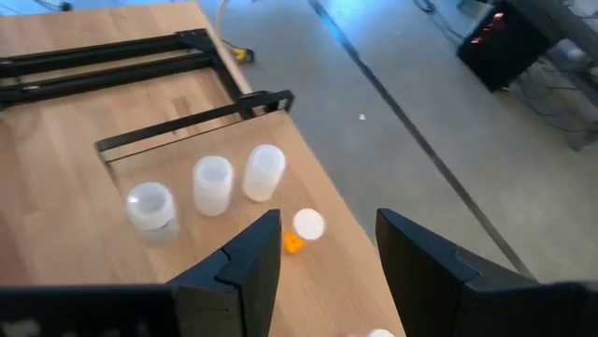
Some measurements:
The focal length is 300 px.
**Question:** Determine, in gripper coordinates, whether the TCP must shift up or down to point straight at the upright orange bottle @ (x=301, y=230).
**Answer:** down

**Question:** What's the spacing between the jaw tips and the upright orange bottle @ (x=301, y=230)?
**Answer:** 13.3 centimeters

